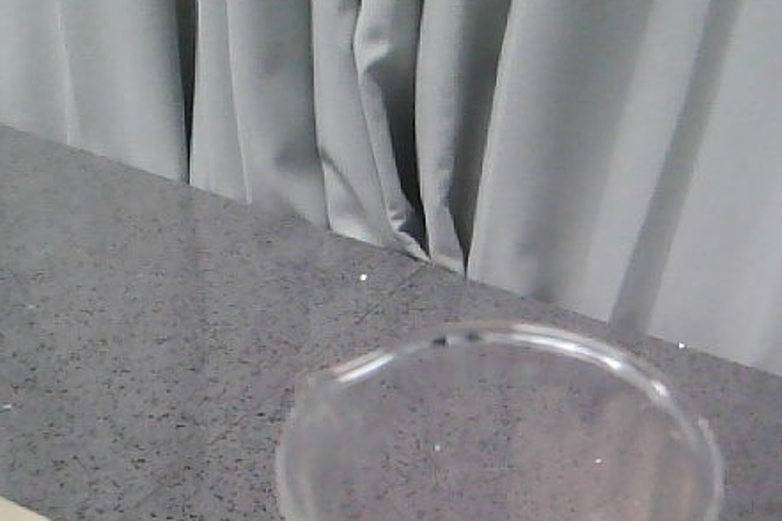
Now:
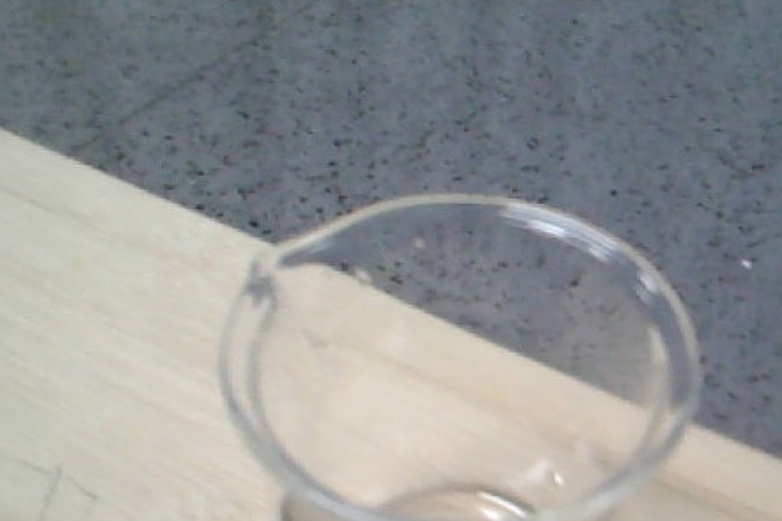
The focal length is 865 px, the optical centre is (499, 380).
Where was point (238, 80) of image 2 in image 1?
[214, 469]
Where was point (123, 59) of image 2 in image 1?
[134, 453]
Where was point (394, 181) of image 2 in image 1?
out of view
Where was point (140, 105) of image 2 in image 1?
[149, 491]
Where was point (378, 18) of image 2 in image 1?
hidden
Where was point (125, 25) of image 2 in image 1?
[132, 424]
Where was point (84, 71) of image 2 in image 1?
[107, 464]
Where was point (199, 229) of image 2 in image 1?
out of view
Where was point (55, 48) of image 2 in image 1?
[85, 445]
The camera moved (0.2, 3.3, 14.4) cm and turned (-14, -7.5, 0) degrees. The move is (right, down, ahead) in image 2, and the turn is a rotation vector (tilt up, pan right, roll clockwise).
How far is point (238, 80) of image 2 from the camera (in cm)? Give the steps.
In image 1: (214, 469)
Lens distortion: small
With the camera's turn undone = (214, 469) rotated by (14, 7.5, 0) degrees = (334, 257)
Parallax in y = 257 - 80 = 177 px
Pixels from centre = 257 - 380 = -123 px
Depth = (focal length * move down - pixels from centre * move ahead) / parallax = (865 * 3.3 - (-123) * 14.4) / 177 = (2854.5 - (-1771.2)) / 177 = 4625.7 / 177 = 26.1 cm
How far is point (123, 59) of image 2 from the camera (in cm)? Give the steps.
In image 1: (134, 453)
Lens distortion: small
With the camera's turn undone = (134, 453) rotated by (14, 7.5, 0) degrees = (259, 241)
Parallax in y = 241 - 59 = 182 px
Pixels from centre = 241 - 380 = -139 px
Depth = (focal length * move down - pixels from centre * move ahead) / parallax = (865 * 3.3 - (-139) * 14.4) / 182 = (2854.5 - (-2001.6)) / 182 = 4856.1 / 182 = 26.7 cm
